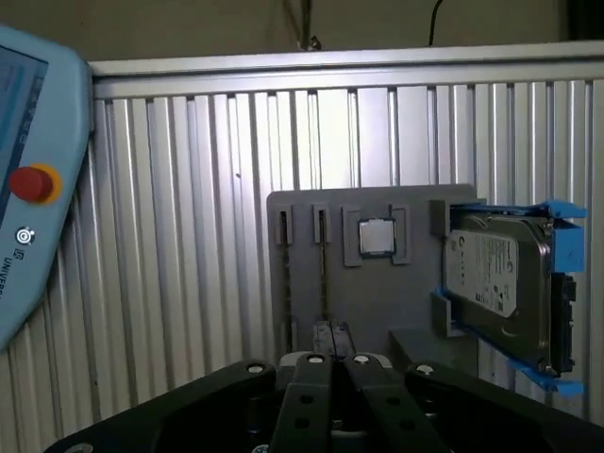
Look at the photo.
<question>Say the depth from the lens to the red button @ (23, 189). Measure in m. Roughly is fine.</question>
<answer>0.31 meters</answer>
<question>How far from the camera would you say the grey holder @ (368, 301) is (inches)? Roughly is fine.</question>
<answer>15 inches</answer>
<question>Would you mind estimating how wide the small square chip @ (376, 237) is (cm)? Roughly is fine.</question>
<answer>3 centimeters</answer>
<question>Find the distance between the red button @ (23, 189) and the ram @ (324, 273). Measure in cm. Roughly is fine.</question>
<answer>28 centimeters</answer>
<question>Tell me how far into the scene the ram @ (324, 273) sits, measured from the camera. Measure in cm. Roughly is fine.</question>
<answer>37 centimeters</answer>
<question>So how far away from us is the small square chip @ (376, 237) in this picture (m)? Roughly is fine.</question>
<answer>0.36 meters</answer>
